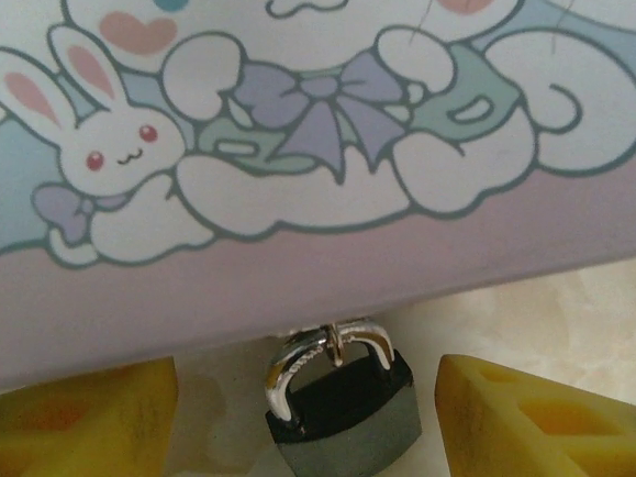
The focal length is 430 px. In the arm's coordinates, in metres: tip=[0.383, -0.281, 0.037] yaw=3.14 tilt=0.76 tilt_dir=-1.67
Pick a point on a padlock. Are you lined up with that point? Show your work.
Padlock: pixel (350, 422)
Going straight down, the gripper lands at: (307, 374)
Gap right in the picture: about 0.009 m
Gap up in the picture: about -0.009 m
Picture right, in the arm's axes = (cos(yaw), sin(yaw)) = (cos(3.14), sin(3.14)) = (-1.000, 0.002)
Picture up, in the arm's axes = (-sin(yaw), cos(yaw)) = (-0.002, -1.000)
Move = gap right * picture right + gap up * picture up = 0.009 * (-1.000, 0.002) + (-0.009) * (-0.002, -1.000) = (-0.009, 0.009) m
Goal = tip + move = (0.383, -0.281) + (-0.009, 0.009) = (0.374, -0.272) m
Length of the move = sqrt((-0.009)^2 + 0.009^2) = 0.013 m
Lined up (within 0.02 m)? 0.013 < 0.02, so yes
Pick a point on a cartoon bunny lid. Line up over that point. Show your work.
Cartoon bunny lid: pixel (236, 144)
Going straight down, the gripper lands at: (307, 374)
Gap right in the picture: about -0.014 m
Gap up in the picture: about 0.028 m
Picture right, in the arm's axes = (cos(yaw), sin(yaw)) = (cos(3.14), sin(3.14)) = (-1.000, 0.002)
Picture up, in the arm's axes = (-sin(yaw), cos(yaw)) = (-0.002, -1.000)
Move = gap right * picture right + gap up * picture up = -0.014 * (-1.000, 0.002) + 0.028 * (-0.002, -1.000) = (0.014, -0.028) m
Goal = tip + move = (0.383, -0.281) + (0.014, -0.028) = (0.397, -0.309) m
Length of the move = sqrt(0.014^2 + (-0.028)^2) = 0.031 m
Lined up before the move (within 0.02 m)? 0.031 >= 0.02, so no
